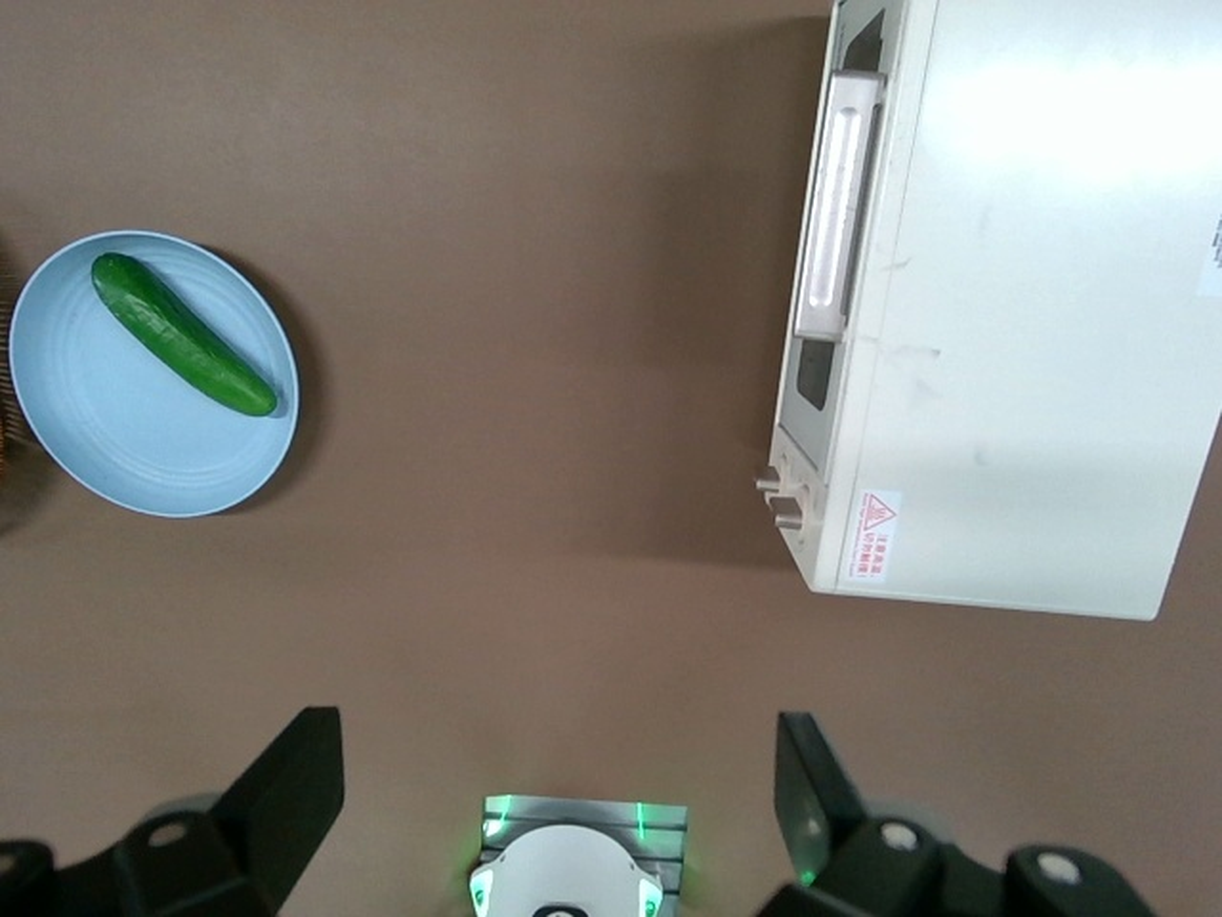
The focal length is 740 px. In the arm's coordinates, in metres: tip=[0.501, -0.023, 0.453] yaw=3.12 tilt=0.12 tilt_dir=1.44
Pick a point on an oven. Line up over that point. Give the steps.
Oven: at (1014, 287)
Where the gripper would land: (616, 385)
Error right in the picture ≈ 0.208 m
Error up in the picture ≈ 0.078 m
Picture right, in the arm's axes = (cos(yaw), sin(yaw)) = (cos(3.12), sin(3.12)) = (-1.000, 0.022)
Picture up, in the arm's axes = (-sin(yaw), cos(yaw)) = (-0.022, -1.000)
Move = error right × picture right + error up × picture up = 0.208 × (-1.000, 0.022) + 0.078 × (-0.022, -1.000) = (-0.210, -0.073) m
New position = tip + move = (0.501, -0.023) + (-0.210, -0.073) = (0.291, -0.096) m
Distance to move = √((-0.210)² + (-0.073)²) = 0.222 m
Lined up already (within 0.02 m)? 0.222 ≥ 0.02, so no
